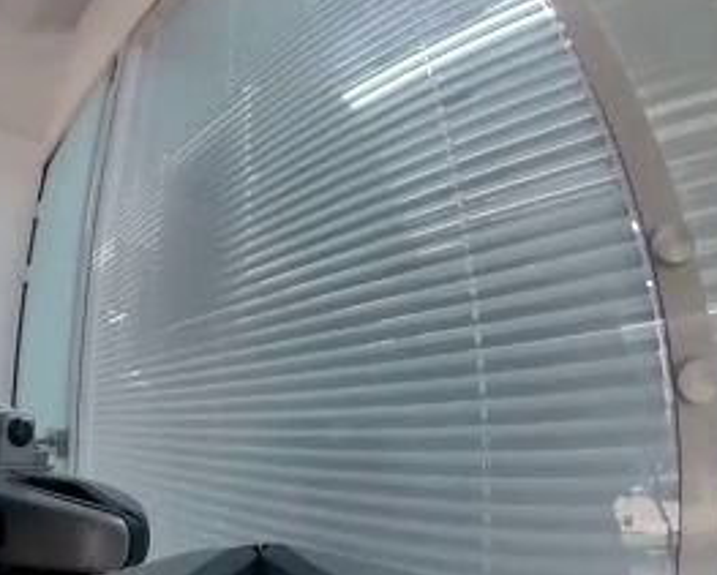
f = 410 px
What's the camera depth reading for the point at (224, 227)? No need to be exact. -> 645mm
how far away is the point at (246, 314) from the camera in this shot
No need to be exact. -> 569mm
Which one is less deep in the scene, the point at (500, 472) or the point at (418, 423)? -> The point at (500, 472)
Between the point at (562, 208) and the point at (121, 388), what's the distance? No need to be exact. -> 812mm
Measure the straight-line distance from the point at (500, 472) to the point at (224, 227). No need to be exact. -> 526mm
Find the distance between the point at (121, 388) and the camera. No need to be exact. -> 738mm
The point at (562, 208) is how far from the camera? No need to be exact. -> 367mm
